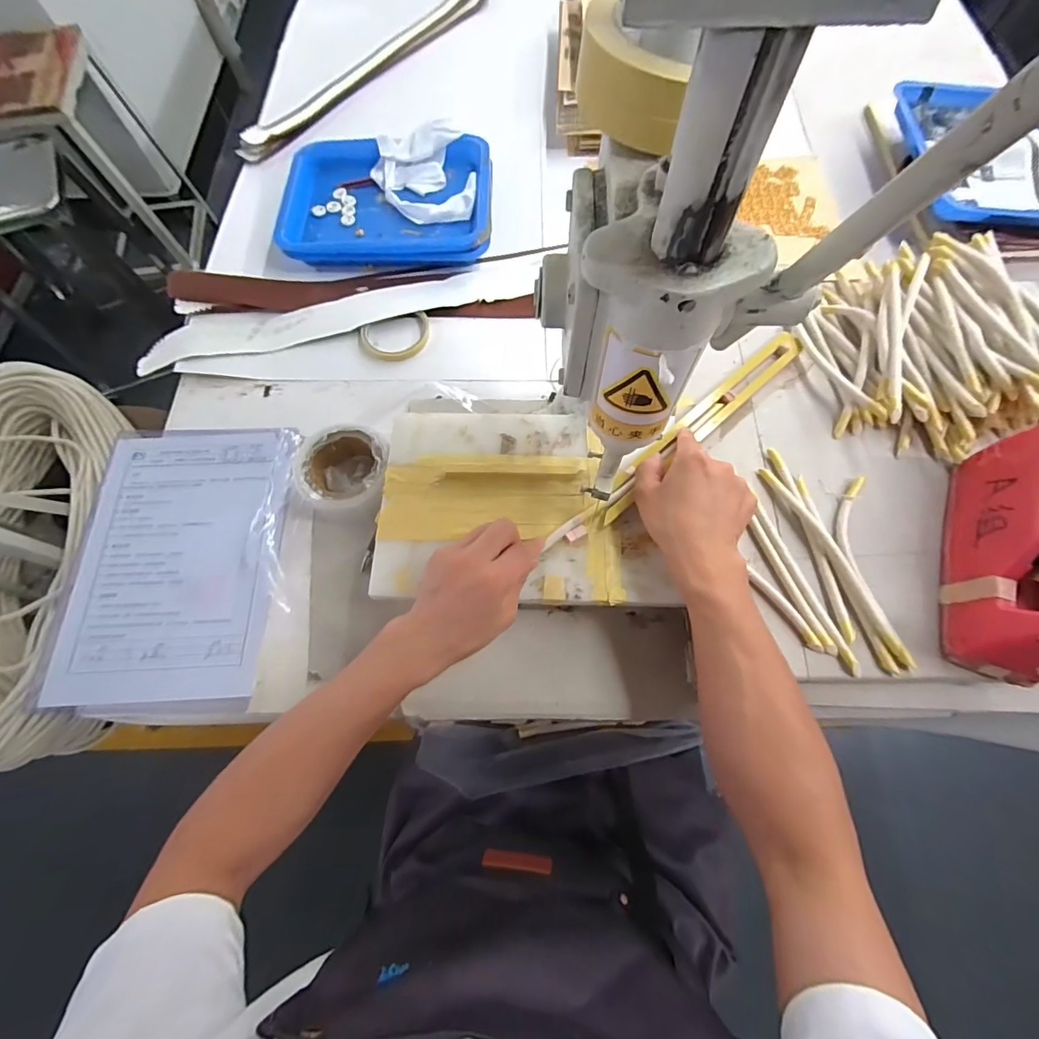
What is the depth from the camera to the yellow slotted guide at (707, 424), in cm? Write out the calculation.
Edge pixels: (597, 514), (794, 338)
True span across the line of sight ≈ 27.1 cm
Span in pixels = sqrt((794 - 597)^2 + (514 - 338)^2) = 264 px
Focal length ≈ 470 px
Distance from the camera = focal length * true span / span in pixels = 470 * 27.1 / 264 = 48.2 cm
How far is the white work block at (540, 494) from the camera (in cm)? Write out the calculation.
Edge pixels: (369, 593), (679, 598)
True span across the line of sight ≈ 30.5 cm
Span in pixels = sqrt((679 - 369)^2 + (598 - 593)^2) = 310 px
Distance from the camera = focal length * true span / span in pixels = 470 * 30.5 / 310 = 46.2 cm
